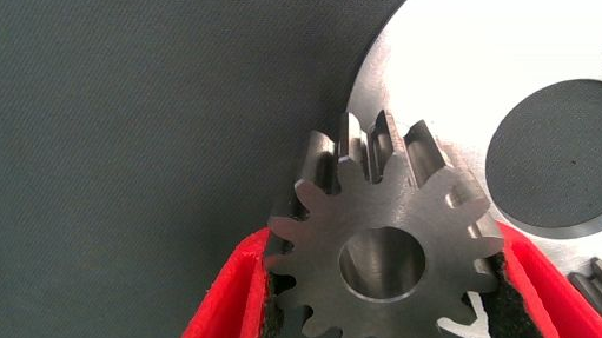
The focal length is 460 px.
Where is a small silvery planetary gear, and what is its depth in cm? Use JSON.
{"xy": [411, 260], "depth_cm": 8.5}
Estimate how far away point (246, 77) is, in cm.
13.8
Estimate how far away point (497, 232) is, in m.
0.079
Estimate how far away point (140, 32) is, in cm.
13.6
